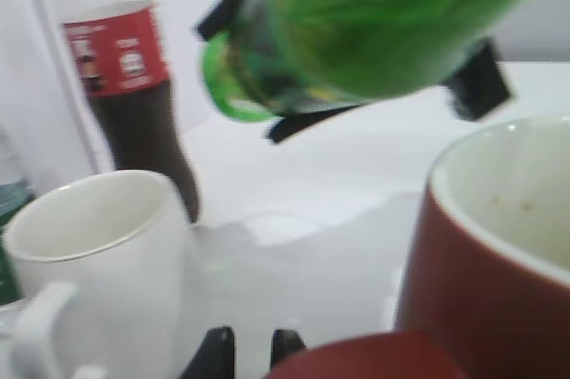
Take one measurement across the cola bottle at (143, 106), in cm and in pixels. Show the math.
Physical size: about 5.1 cm
Edge pixels: (97, 117), (171, 100)
Size in pixels = sqrt((171 - 97)^2 + (117 - 100)^2) = 76 px
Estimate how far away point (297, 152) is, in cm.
47.1
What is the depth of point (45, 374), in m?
0.198
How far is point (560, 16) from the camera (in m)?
0.601
